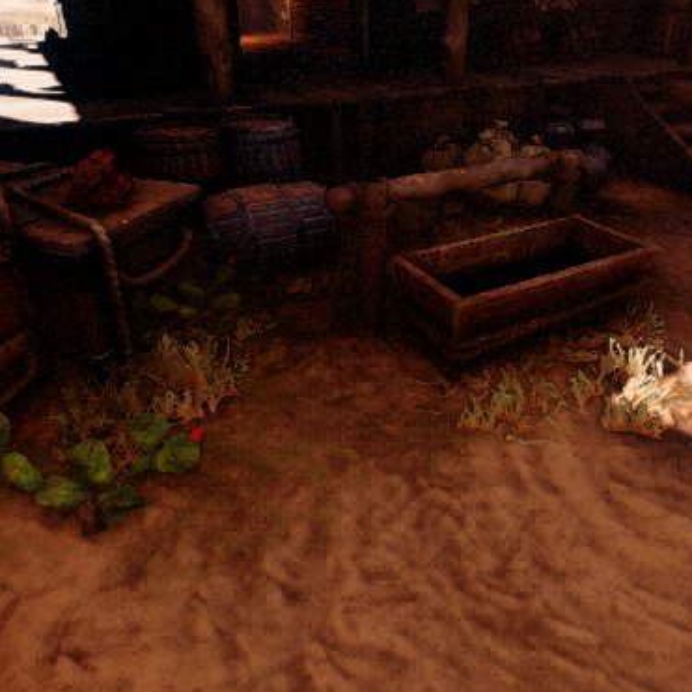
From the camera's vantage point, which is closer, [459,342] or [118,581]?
[118,581]

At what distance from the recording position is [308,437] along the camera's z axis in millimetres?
2930

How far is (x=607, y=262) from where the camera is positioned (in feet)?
10.9

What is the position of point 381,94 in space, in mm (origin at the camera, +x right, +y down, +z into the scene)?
(348, -2413, 5407)

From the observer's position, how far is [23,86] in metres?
5.98

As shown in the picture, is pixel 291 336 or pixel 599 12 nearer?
pixel 291 336

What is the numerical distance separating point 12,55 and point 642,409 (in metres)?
9.61

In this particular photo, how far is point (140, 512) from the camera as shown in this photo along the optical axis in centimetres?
259

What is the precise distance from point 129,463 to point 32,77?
18.3ft

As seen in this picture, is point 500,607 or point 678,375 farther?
point 678,375

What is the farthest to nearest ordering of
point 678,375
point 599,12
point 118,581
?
1. point 599,12
2. point 678,375
3. point 118,581

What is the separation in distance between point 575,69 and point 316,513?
6677mm

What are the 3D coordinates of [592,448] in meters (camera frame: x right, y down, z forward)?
(1.16, 0.46, 2.81)

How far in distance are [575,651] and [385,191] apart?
2.31 meters

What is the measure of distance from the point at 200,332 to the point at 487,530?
6.46ft

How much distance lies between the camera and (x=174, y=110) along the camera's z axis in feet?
15.2

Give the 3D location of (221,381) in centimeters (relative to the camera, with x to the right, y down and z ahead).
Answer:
(-63, 16, 319)

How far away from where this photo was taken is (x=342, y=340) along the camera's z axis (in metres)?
3.63

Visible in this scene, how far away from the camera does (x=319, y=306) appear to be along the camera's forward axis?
4.04 meters

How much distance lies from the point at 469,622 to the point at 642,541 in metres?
0.78

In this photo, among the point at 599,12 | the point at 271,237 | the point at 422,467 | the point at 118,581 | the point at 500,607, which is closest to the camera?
the point at 500,607

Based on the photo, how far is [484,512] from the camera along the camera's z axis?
8.25 ft

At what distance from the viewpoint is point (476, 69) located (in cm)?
692
